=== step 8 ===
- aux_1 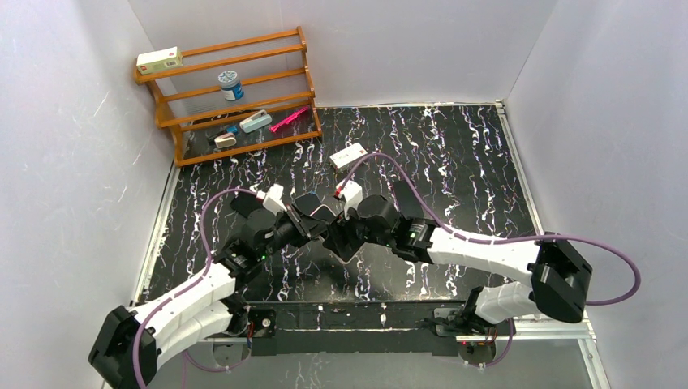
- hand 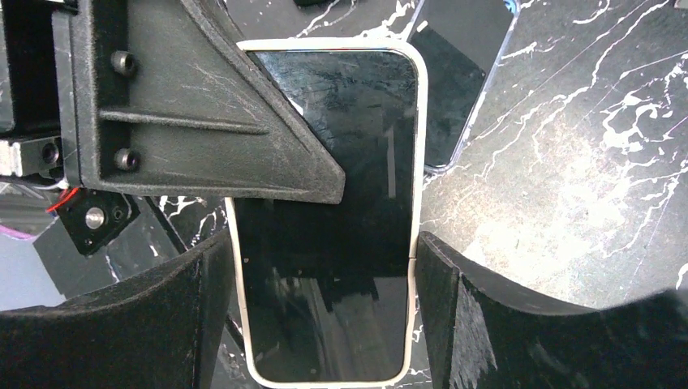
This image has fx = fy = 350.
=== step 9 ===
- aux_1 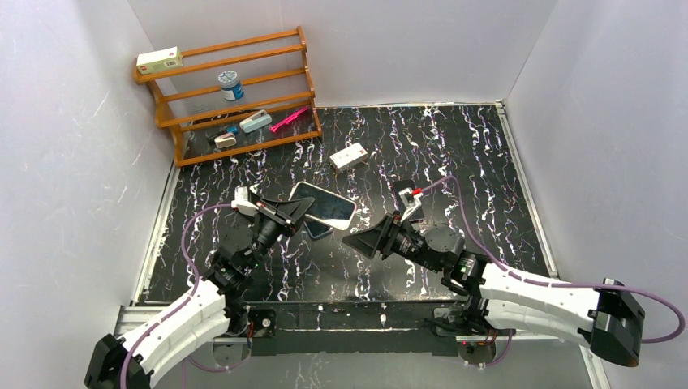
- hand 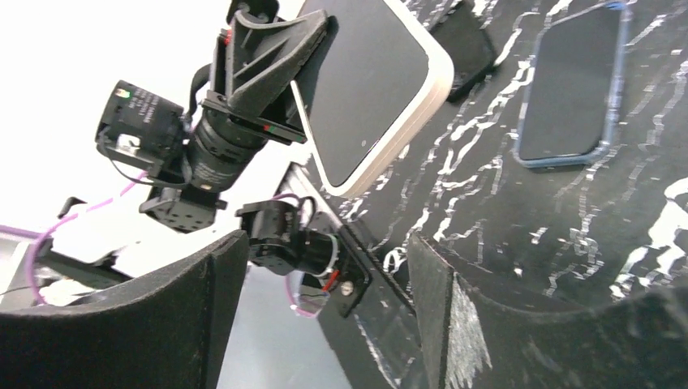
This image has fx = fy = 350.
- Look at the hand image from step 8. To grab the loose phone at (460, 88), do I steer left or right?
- right
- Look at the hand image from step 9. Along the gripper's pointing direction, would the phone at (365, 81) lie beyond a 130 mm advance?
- no
